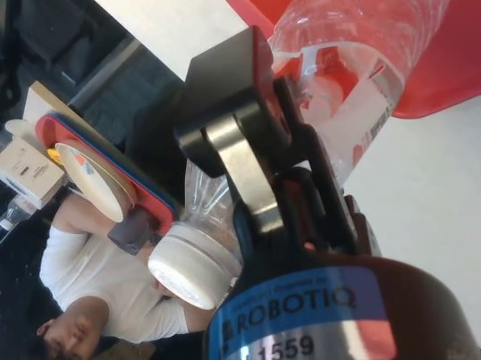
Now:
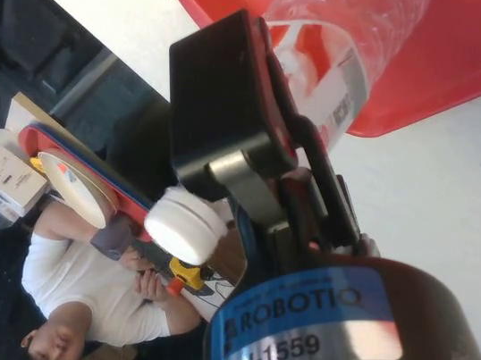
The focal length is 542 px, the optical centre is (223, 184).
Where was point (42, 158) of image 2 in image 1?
[60, 149]
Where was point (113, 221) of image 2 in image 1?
[131, 214]
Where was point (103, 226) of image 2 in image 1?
[120, 220]
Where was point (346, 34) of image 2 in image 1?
moved
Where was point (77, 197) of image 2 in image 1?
[94, 190]
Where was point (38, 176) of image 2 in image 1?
[56, 168]
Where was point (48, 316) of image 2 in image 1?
[66, 309]
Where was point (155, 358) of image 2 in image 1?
[173, 355]
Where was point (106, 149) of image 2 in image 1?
[125, 142]
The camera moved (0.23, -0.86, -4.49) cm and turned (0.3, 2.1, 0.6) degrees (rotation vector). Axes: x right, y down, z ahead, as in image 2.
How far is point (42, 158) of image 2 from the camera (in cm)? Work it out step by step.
Same point in image 1: (60, 149)
Lens distortion: small
Without the rotation = (60, 149) rotated by (-0.3, -2.1, -0.6) degrees = (38, 153)
Shift in y = 153 - 158 = -5 px, too small to triangulate
Depth ≈ 126.1 cm
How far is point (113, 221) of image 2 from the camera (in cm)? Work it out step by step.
Same point in image 1: (131, 214)
Lens distortion: small
Without the rotation = (131, 214) rotated by (-0.3, -2.1, -0.6) degrees = (111, 218)
Shift in y = 218 - 221 = -3 px, too small to triangulate
Depth ≈ 130.3 cm
